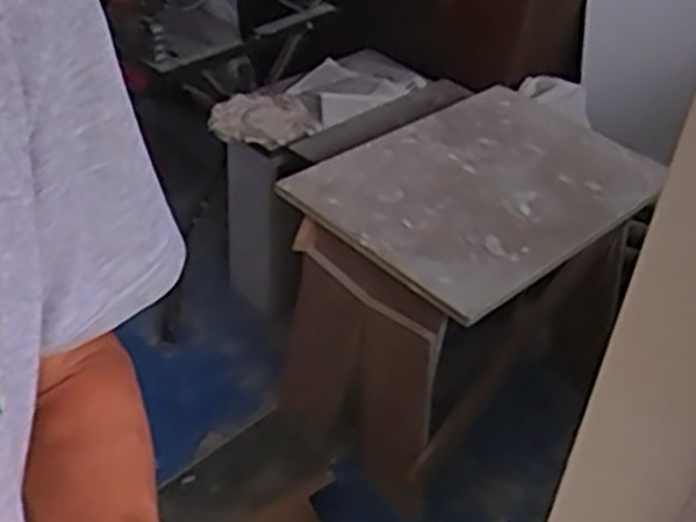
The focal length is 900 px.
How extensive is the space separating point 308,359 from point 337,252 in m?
0.312

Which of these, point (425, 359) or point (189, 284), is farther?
point (189, 284)

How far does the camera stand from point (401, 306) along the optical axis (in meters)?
1.452

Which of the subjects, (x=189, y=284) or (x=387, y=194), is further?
(x=189, y=284)

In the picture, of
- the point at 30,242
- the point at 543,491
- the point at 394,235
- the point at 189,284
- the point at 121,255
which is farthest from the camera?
the point at 189,284

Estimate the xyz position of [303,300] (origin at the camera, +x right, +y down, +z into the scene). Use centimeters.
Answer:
(-8.2, 7.3, 167.4)

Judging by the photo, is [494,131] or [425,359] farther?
[494,131]

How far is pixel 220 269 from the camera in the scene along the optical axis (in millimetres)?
1951

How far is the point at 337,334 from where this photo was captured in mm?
1631

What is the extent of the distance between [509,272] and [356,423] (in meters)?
0.463

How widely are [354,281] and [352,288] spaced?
0.020 meters

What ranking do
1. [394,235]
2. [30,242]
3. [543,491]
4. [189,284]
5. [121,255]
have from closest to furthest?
[30,242], [121,255], [394,235], [543,491], [189,284]

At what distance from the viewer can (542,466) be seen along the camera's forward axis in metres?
1.745

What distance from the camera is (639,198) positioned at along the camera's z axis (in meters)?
1.580

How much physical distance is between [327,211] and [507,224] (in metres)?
0.306

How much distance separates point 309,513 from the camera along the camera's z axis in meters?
1.583

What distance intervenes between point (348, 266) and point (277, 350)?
0.436m

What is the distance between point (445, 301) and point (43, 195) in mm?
1117

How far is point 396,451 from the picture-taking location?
64.27 inches

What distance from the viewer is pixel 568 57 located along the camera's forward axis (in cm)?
230.7

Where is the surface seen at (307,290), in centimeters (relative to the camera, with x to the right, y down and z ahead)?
(-7.4, 5.3, 165.4)

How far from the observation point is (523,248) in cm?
144.7

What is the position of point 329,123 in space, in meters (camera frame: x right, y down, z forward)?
(-0.037, -0.278, 1.827)
